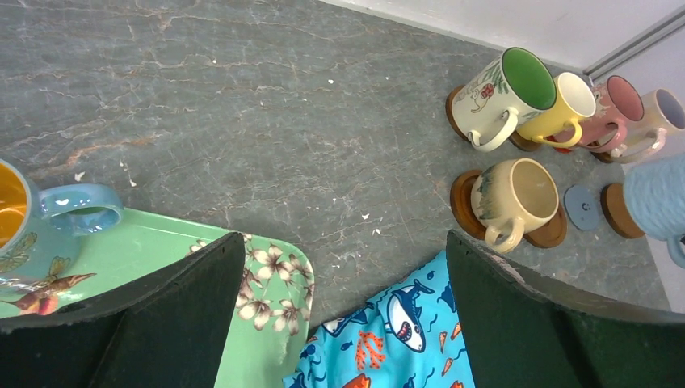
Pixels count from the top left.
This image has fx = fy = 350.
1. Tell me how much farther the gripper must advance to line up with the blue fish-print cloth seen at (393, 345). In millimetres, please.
~31 millimetres
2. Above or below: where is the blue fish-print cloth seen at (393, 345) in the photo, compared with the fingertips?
Below
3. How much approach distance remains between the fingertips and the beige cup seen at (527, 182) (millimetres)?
~237 millimetres
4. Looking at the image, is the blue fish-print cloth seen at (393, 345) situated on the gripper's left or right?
Right
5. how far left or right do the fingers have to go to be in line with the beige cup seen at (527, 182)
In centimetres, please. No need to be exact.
Right 25 centimetres
